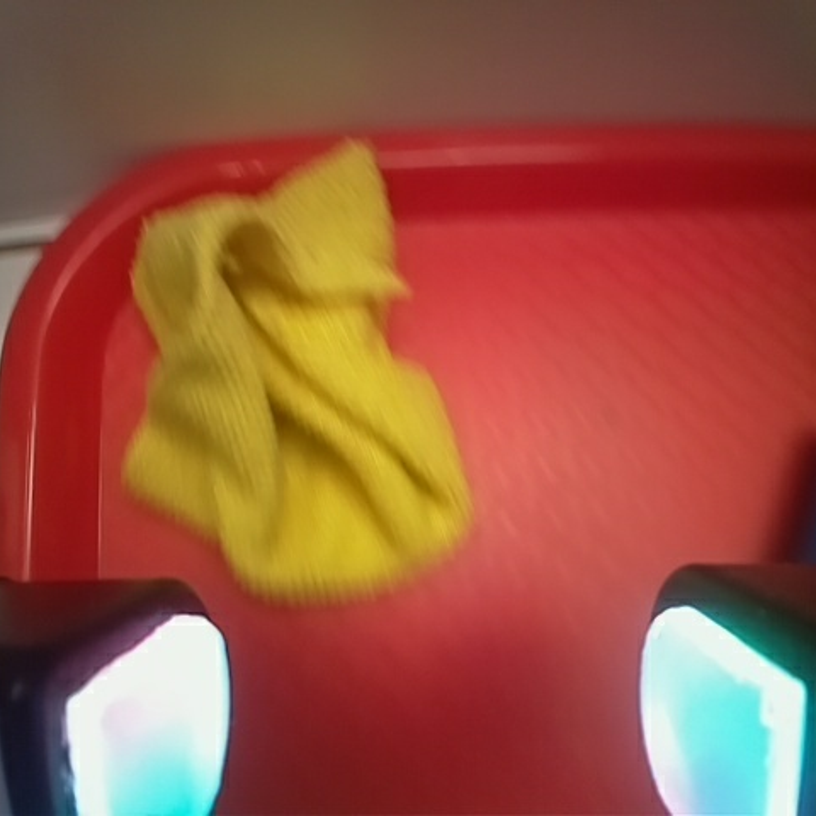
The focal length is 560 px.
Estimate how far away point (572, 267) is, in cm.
15.1
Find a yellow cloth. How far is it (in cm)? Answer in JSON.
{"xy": [320, 483], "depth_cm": 12.5}
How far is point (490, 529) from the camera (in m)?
0.13
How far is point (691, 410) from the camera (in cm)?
14.4
